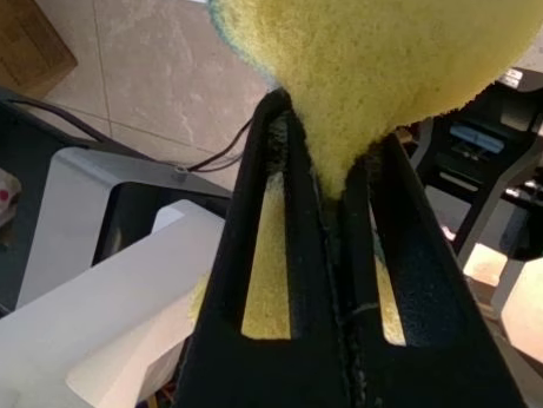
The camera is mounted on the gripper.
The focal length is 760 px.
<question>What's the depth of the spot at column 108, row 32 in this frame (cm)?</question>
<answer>163cm.</answer>
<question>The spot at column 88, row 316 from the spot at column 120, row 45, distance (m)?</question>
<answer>1.36m.</answer>
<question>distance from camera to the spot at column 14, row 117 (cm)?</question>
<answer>52cm.</answer>
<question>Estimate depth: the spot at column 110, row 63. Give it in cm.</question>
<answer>167cm.</answer>
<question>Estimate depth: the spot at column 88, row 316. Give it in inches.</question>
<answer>14in.</answer>
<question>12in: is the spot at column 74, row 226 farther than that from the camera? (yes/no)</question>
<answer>Yes.</answer>
